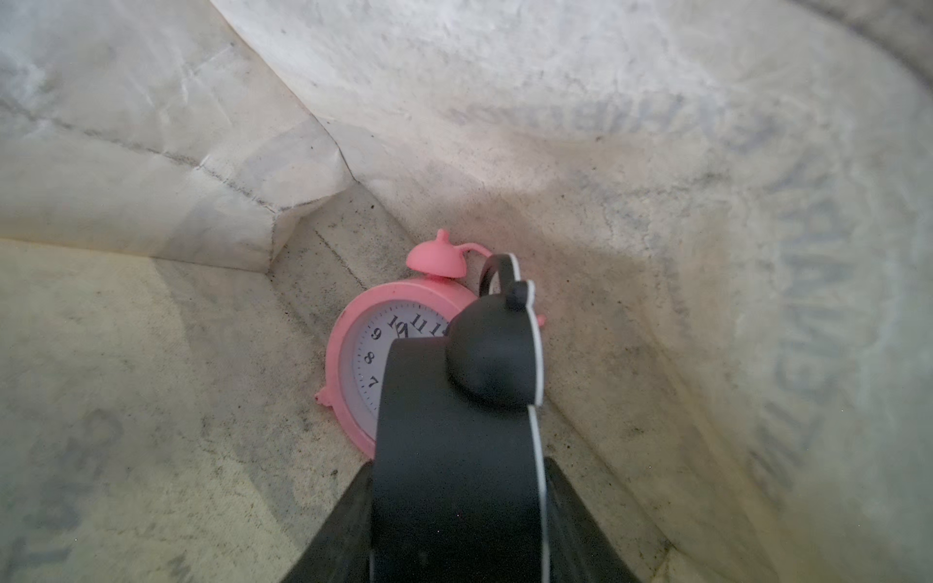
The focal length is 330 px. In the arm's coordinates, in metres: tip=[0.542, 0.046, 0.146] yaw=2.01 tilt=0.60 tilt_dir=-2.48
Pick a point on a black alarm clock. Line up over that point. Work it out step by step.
Black alarm clock: pixel (455, 429)
Spot straight below the gripper: (458, 476)
Error right in the picture ≈ 0.001 m
Error up in the picture ≈ 0.017 m
Picture right, in the arm's axes = (cos(yaw), sin(yaw)) = (cos(2.01), sin(2.01)) = (-0.425, 0.905)
Picture up, in the arm's axes = (-sin(yaw), cos(yaw)) = (-0.905, -0.425)
Move = error right × picture right + error up × picture up = 0.001 × (-0.425, 0.905) + 0.017 × (-0.905, -0.425) = (-0.016, -0.006) m
New position = tip + move = (0.542, 0.046) + (-0.016, -0.006) = (0.526, 0.040) m
Distance to move = √((-0.016)² + (-0.006)²) = 0.017 m
Lined up already (within 0.02 m)? 0.017 < 0.02, so yes
